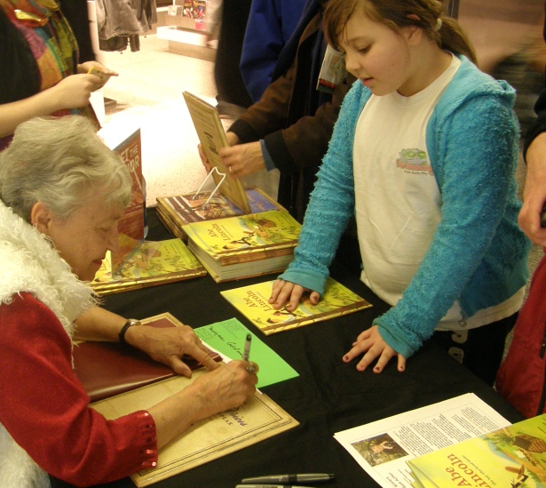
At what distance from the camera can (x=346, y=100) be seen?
64.8 inches

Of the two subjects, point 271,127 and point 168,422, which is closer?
point 168,422

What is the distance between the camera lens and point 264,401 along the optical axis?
4.04 ft

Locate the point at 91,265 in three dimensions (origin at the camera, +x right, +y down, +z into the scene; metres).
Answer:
(-0.36, 0.04, 1.32)

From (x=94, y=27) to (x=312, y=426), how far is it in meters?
1.85

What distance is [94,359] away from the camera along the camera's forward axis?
1344 millimetres

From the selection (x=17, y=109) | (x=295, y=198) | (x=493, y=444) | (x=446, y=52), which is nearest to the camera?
(x=493, y=444)

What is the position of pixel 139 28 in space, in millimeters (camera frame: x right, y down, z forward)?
(-633, -1025, 3105)

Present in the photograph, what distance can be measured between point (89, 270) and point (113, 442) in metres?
0.40

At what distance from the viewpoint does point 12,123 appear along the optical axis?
77.2 inches

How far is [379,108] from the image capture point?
60.8 inches

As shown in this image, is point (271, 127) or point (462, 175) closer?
point (462, 175)

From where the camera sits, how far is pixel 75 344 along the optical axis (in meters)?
1.41

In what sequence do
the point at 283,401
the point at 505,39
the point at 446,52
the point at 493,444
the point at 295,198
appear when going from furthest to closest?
the point at 505,39, the point at 295,198, the point at 446,52, the point at 283,401, the point at 493,444

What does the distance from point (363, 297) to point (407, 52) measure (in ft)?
1.90

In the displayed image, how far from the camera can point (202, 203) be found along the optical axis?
2.00 metres

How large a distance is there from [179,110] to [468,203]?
10.3 ft

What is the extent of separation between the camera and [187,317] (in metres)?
1.52

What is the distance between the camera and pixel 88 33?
232 cm

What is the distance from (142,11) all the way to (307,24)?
4.65 feet

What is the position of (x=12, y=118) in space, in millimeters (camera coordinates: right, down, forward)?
(-778, -374, 1963)

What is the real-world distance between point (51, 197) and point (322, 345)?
24.7 inches

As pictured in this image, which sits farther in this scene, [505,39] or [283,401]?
[505,39]
